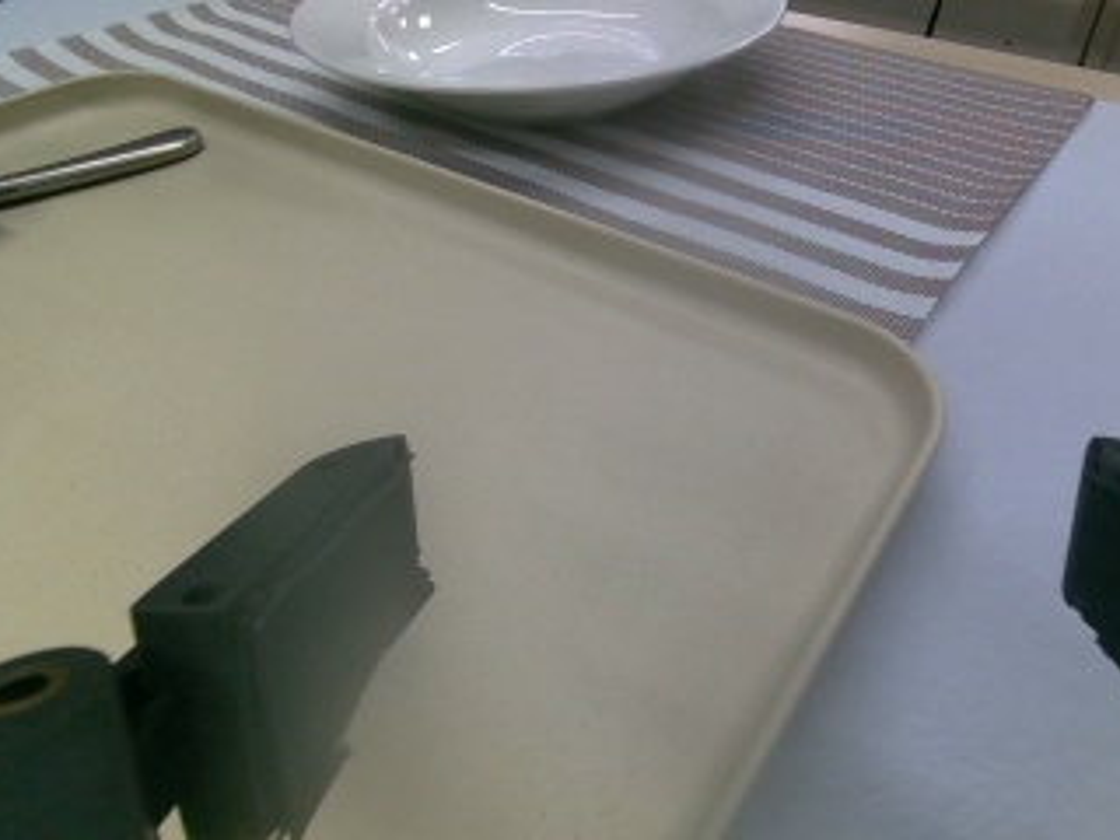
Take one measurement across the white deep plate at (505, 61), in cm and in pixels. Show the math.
True span ≈ 14.7 cm
Edge pixels: (316, 61), (715, 61)
Span in the image = 715 - 316 = 399 px
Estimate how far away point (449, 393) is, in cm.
19.4
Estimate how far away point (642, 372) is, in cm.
19.9
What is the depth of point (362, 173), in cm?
26.9
